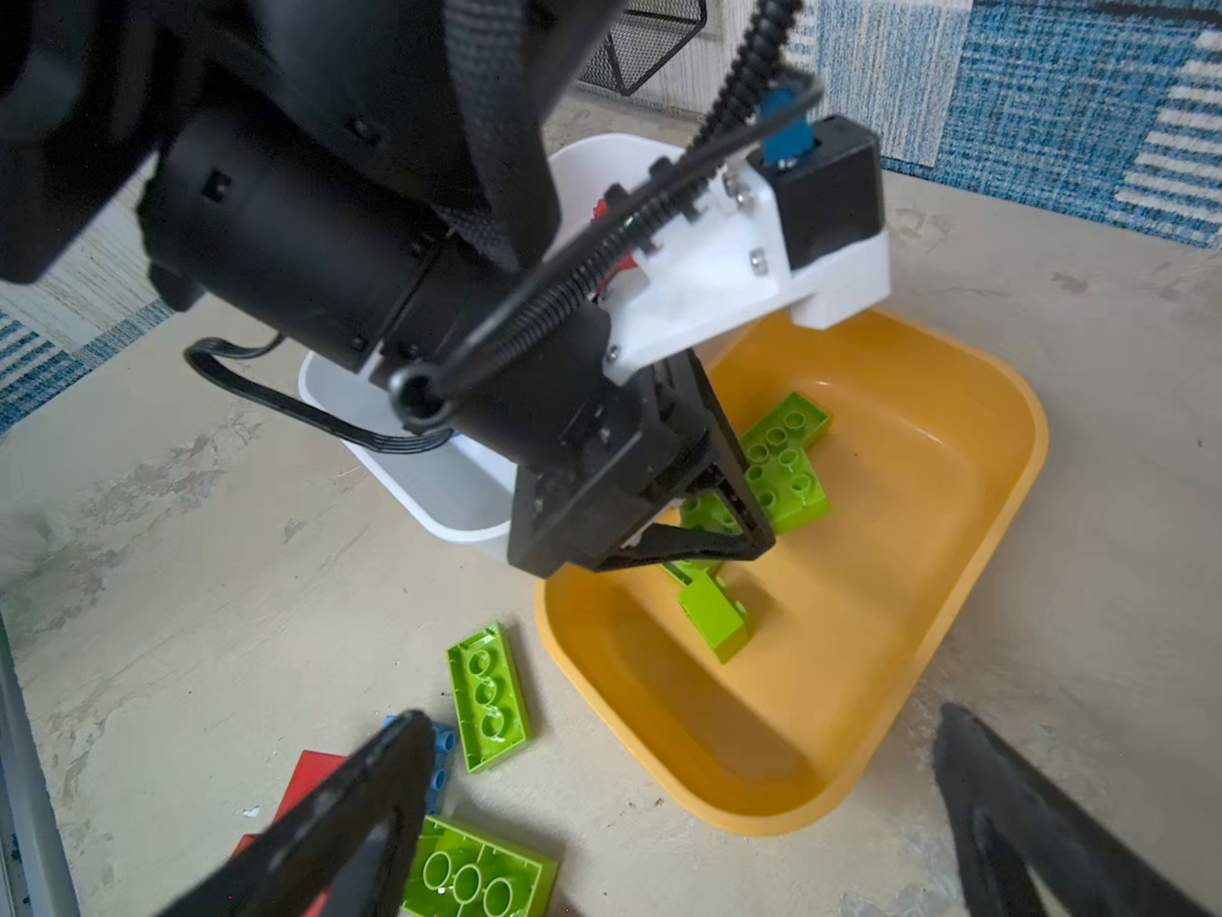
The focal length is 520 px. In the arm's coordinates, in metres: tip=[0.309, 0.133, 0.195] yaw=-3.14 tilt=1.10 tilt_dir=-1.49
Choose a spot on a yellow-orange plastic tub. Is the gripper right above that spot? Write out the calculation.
Yellow-orange plastic tub: at (755, 737)
Going straight down, the gripper lands at: (729, 799)
Error right in the picture ≈ 0.010 m
Error up in the picture ≈ 0.027 m
Picture right, in the arm's axes = (cos(yaw), sin(yaw)) = (cos(-3.14), sin(-3.14)) = (-1.000, -0.002)
Picture up, in the arm's axes = (-sin(yaw), cos(yaw)) = (0.002, -1.000)
Move = error right · picture right + error up · picture up = 0.010 · (-1.000, -0.002) + 0.027 · (0.002, -1.000) = (-0.010, -0.027) m
Goal = tip + move = (0.309, 0.133) + (-0.010, -0.027) = (0.299, 0.106) m
Length of the move = √((-0.010)² + (-0.027)²) = 0.029 m
Lined up (within 0.02 m)? 0.029 ≥ 0.02, so no
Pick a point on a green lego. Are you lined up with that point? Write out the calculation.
Green lego: at (480, 660)
Going straight down, the gripper lands at: (729, 799)
Error right in the picture ≈ -0.140 m
Error up in the picture ≈ 0.067 m
Picture right, in the arm's axes = (cos(yaw), sin(yaw)) = (cos(-3.14), sin(-3.14)) = (-1.000, -0.002)
Picture up, in the arm's axes = (-sin(yaw), cos(yaw)) = (0.002, -1.000)
Move = error right · picture right + error up · picture up = -0.140 · (-1.000, -0.002) + 0.067 · (0.002, -1.000) = (0.140, -0.067) m
Goal = tip + move = (0.309, 0.133) + (0.140, -0.067) = (0.449, 0.066) m
Length of the move = √(0.140² + (-0.067)²) = 0.155 m
Lined up (within 0.02 m)? 0.155 ≥ 0.02, so no
